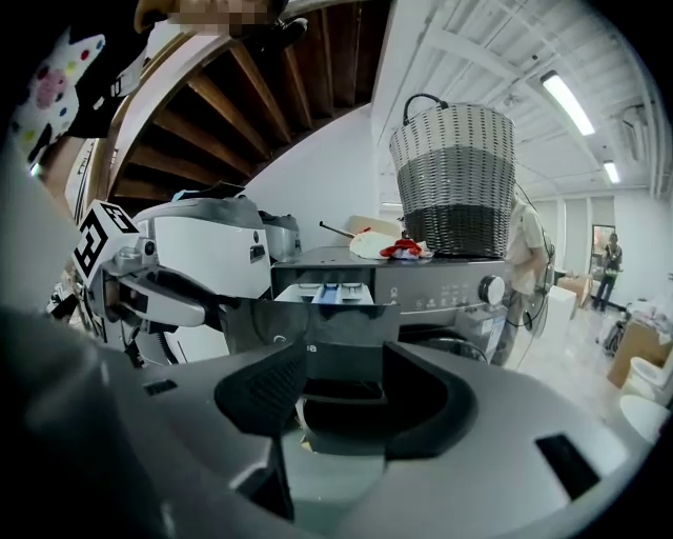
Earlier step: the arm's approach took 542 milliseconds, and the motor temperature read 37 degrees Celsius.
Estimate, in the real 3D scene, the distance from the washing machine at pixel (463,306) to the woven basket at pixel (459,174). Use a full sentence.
The Euclidean distance from the washing machine at pixel (463,306) to the woven basket at pixel (459,174) measures 32.3 centimeters.
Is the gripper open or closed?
The gripper is open, with a gap between its jaws.
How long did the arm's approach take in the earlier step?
The arm's approach took 542 milliseconds.
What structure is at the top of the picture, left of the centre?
A wooden staircase
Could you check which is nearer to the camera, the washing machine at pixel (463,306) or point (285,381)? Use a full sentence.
Of point (285,381) and the washing machine at pixel (463,306), the one nearer the lens is point (285,381).
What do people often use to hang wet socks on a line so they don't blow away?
Clothes pegs
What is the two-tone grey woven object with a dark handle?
It is a woven basket.
